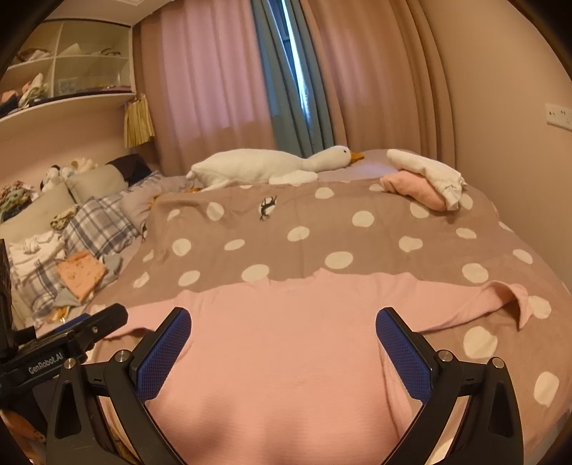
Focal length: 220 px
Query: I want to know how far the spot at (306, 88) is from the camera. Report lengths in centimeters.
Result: 114.8
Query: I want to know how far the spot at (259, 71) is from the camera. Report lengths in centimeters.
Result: 115.4
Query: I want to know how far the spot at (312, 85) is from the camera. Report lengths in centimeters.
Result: 113.1
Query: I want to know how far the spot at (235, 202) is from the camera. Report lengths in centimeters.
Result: 79.6
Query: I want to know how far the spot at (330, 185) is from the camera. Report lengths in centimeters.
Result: 77.8
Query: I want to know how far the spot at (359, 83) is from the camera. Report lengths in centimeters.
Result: 109.4
